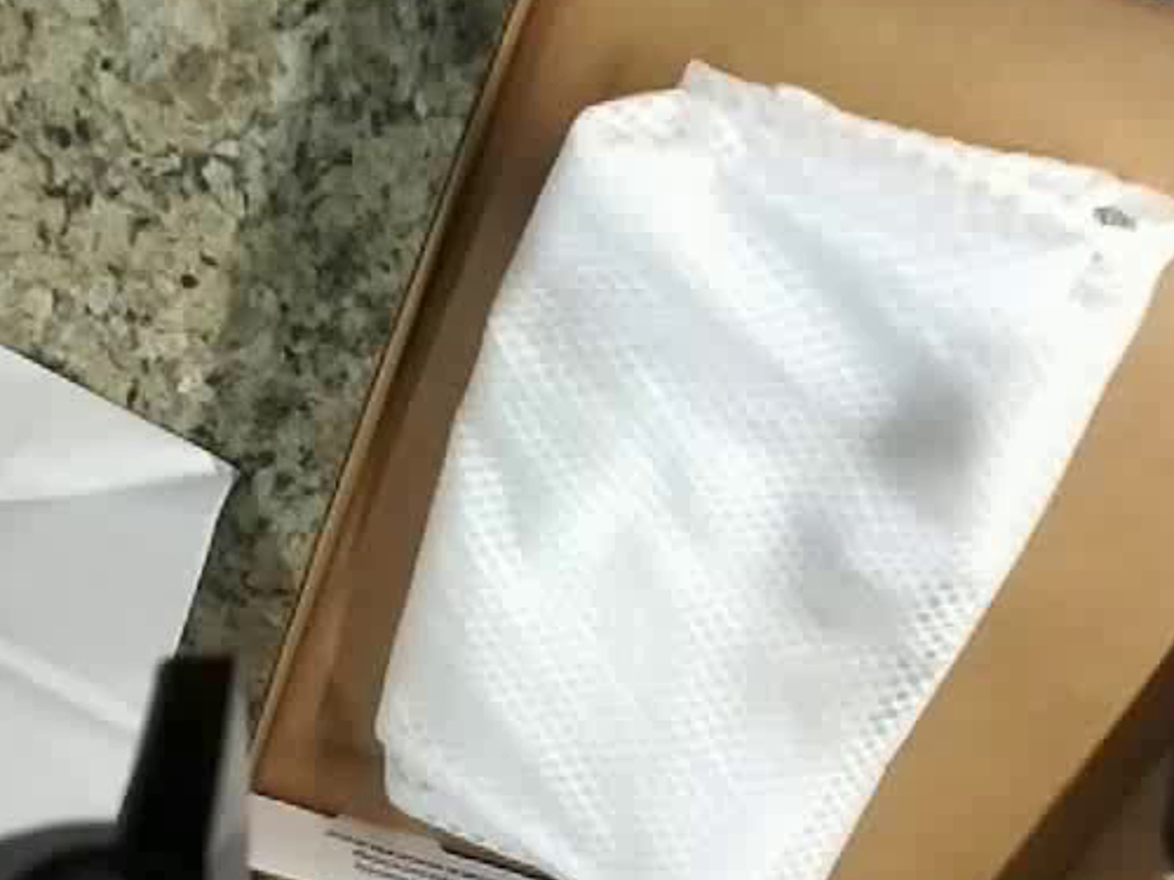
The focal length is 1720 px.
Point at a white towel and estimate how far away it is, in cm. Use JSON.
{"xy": [822, 301], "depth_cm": 48.1}
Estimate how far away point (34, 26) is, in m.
0.519
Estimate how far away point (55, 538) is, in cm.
52.8
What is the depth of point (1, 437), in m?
0.548
